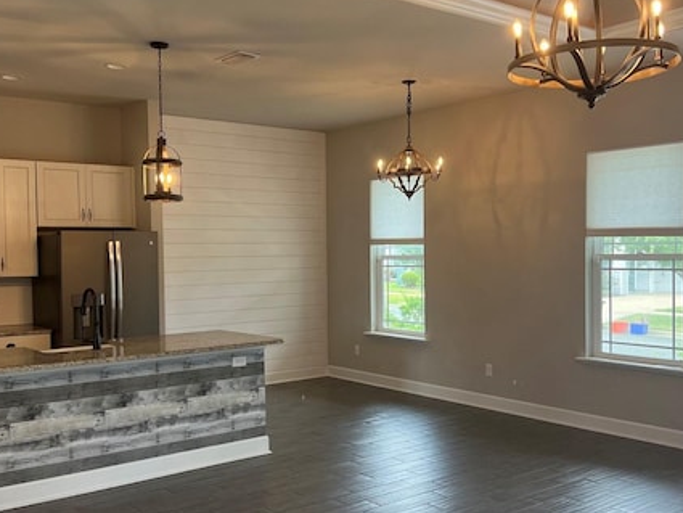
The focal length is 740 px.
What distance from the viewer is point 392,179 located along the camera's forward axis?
7282mm

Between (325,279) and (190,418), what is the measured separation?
4117mm

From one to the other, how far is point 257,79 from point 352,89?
0.93m

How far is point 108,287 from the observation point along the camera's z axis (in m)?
6.59

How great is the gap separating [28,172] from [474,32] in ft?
13.5

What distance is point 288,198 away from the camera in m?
8.82

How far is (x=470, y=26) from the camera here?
4932 millimetres

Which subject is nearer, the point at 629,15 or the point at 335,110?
the point at 629,15

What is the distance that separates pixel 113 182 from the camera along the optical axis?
7.11m

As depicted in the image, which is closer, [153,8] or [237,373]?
[153,8]

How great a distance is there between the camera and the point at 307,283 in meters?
9.03

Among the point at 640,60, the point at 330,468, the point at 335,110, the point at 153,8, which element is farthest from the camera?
the point at 335,110

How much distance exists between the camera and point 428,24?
4.87 meters

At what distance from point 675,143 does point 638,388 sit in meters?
1.96

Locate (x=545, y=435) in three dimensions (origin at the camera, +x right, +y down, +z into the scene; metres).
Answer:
(1.71, 1.50, 6.13)

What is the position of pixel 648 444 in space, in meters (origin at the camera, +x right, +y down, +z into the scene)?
(2.43, 1.49, 5.79)

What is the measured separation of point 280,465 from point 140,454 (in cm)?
100

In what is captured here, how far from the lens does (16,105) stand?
6.94 meters

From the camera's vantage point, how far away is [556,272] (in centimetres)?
659

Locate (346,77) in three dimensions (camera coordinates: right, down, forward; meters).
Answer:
(0.04, -1.51, 6.28)

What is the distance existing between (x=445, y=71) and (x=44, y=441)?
13.6 feet

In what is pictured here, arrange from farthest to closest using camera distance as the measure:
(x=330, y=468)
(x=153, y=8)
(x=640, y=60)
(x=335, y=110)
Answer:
1. (x=335, y=110)
2. (x=330, y=468)
3. (x=153, y=8)
4. (x=640, y=60)
